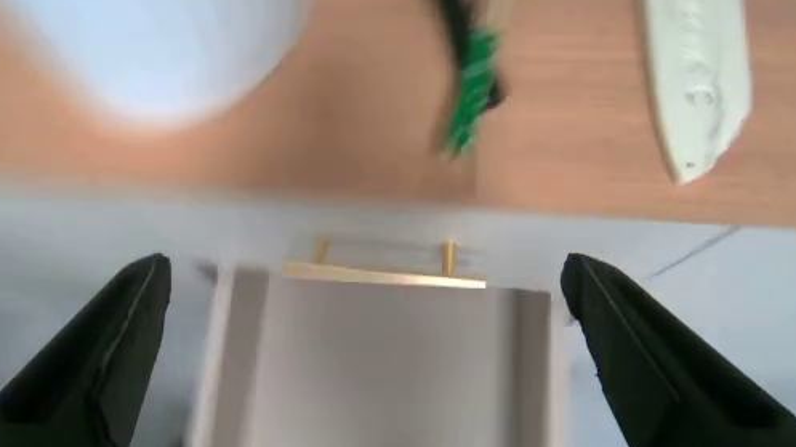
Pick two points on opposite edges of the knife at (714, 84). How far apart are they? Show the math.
Real span: about 4.5 cm
Endpoints: (651, 90), (751, 82)
Span in pixels = sqrt((751 - 651)^2 + (90 - 82)^2) = 100 px
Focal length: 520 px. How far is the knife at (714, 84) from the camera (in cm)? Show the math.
Depth = focal length * real span / span in pixels = 520 * 4.5 / 100 = 23.4 cm
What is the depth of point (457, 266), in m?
0.381
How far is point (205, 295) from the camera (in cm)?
61.5
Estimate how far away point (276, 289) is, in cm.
67.3
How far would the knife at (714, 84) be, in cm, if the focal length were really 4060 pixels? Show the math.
Depth = focal length * real span / span in pixels = 4060 * 4.5 / 100 = 182.7 cm
